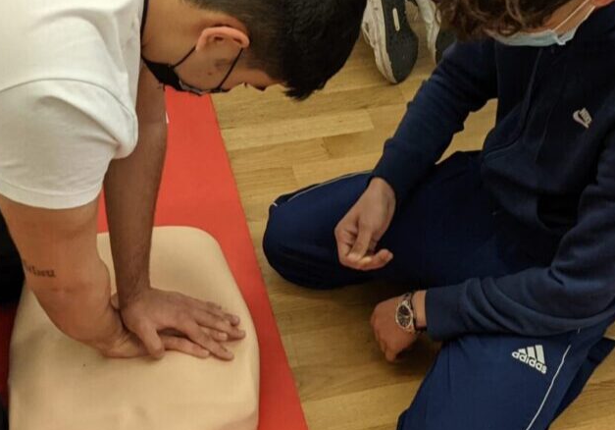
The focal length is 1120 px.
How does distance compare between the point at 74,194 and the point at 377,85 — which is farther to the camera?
the point at 377,85

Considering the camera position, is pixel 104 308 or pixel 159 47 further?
pixel 104 308

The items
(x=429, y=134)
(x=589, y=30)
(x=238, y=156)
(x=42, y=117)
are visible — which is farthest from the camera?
(x=238, y=156)

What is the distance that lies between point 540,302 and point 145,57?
64 cm

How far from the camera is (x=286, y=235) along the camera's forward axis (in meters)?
1.82

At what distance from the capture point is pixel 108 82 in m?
1.10

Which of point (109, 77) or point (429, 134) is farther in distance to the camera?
point (429, 134)

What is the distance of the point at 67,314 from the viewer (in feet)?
4.55

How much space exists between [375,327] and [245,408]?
26 cm

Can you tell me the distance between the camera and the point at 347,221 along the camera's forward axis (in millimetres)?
1716

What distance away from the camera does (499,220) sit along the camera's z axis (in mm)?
1694

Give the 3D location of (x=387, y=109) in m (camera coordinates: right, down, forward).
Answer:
(0.16, -0.21, 2.21)

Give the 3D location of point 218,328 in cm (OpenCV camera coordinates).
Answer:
(-13, 16, 161)

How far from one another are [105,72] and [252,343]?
2.06 feet

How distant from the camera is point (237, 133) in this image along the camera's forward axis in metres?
2.17

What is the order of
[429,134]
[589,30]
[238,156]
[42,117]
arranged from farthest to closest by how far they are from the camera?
1. [238,156]
2. [429,134]
3. [589,30]
4. [42,117]

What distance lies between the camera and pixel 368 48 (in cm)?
237

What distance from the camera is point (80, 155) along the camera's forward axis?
1.12m

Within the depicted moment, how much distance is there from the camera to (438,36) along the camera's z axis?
2257 mm

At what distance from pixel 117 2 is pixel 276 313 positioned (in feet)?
2.70

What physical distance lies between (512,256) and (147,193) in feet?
1.79

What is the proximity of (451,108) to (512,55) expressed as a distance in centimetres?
18

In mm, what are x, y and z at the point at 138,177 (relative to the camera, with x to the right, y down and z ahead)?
(-223, -51, 1498)
